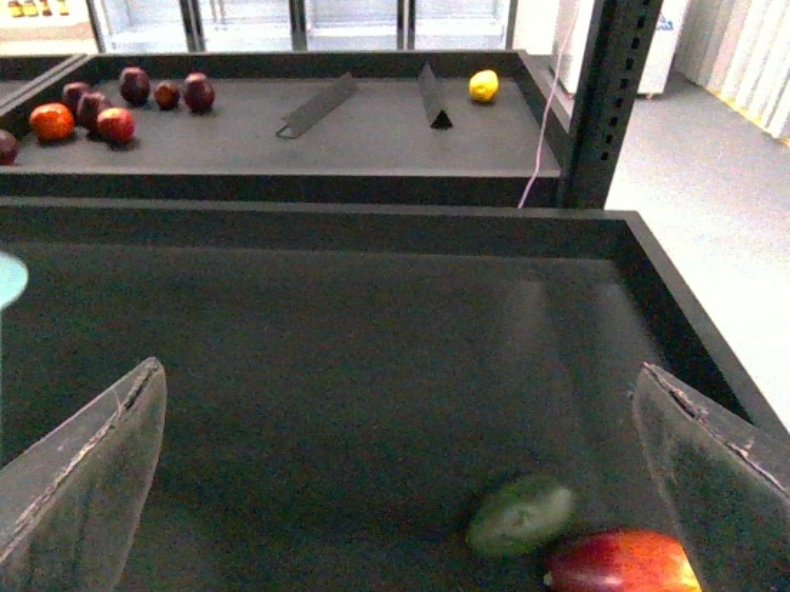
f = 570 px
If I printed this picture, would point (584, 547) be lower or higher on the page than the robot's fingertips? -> lower
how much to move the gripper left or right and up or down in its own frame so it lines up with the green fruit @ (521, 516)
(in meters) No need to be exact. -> right: 0.13, down: 0.34
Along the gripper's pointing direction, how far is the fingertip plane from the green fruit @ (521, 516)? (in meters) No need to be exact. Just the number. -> 0.21
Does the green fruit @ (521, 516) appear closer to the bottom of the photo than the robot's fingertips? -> yes
